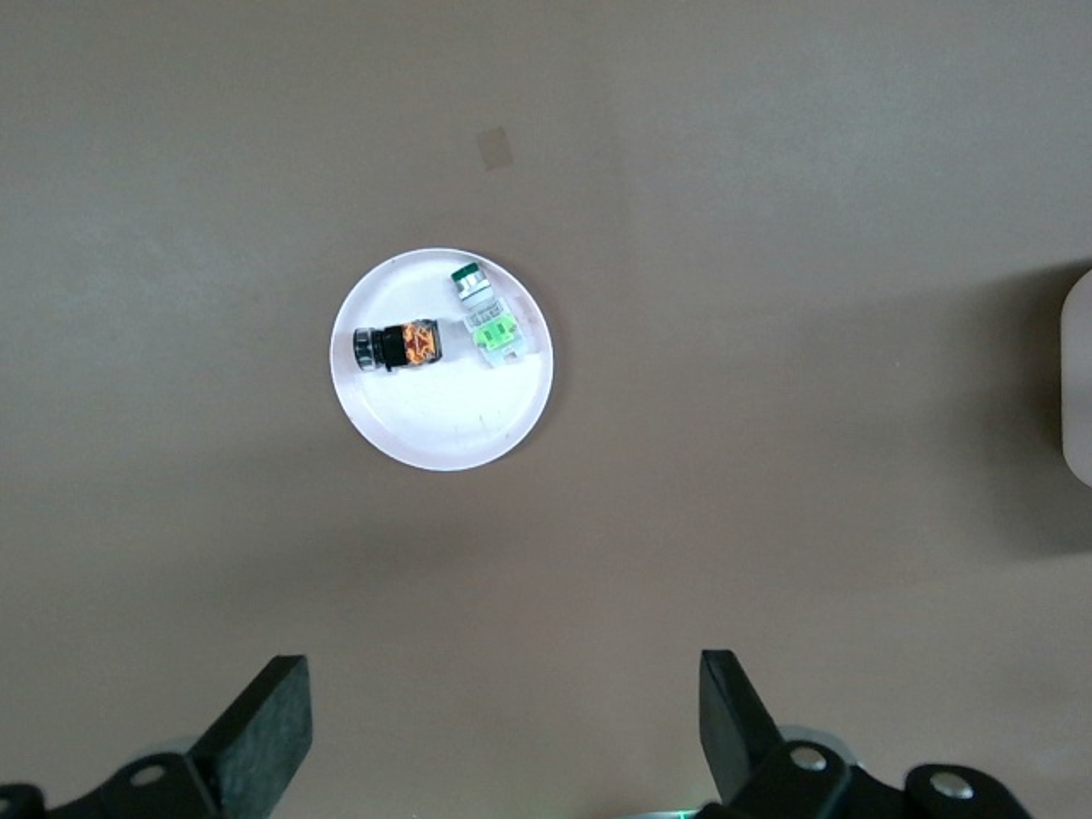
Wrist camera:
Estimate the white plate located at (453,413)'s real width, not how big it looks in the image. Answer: 0.185 m.
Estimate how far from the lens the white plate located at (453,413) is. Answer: 0.570 m.
